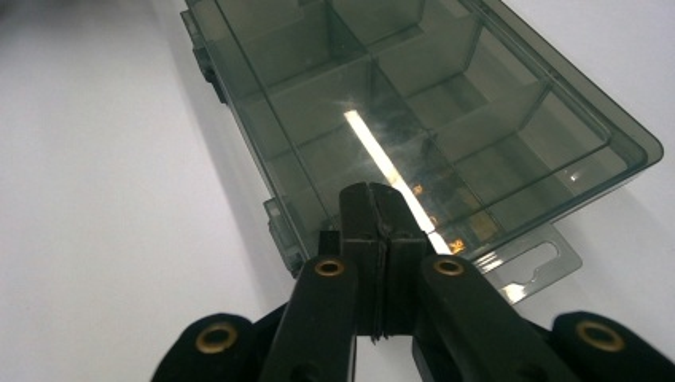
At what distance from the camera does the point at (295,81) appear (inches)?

8.1 inches

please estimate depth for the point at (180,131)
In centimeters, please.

19.8 centimeters

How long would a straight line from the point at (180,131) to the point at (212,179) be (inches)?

1.6 inches

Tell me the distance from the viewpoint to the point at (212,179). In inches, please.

7.2 inches

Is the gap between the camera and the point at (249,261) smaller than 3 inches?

no

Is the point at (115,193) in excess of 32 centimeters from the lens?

no

